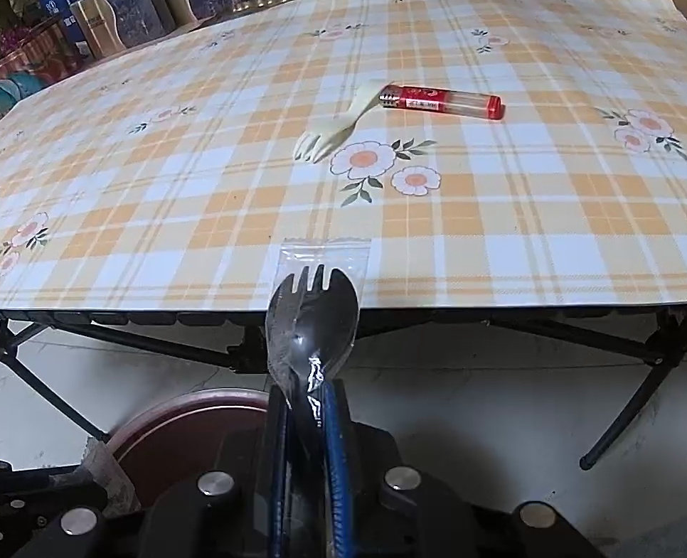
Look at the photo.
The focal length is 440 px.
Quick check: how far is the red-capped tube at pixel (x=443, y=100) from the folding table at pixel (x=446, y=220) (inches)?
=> approx. 4.4 in
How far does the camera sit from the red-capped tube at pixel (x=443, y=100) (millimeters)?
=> approx. 270 mm
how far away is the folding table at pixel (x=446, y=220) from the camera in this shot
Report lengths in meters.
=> approx. 0.207 m
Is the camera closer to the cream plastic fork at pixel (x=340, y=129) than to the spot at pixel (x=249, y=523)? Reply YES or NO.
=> NO
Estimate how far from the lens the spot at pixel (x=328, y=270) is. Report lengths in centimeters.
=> approx. 14.1 cm
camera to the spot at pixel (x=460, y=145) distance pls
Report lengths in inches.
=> approx. 9.7 in
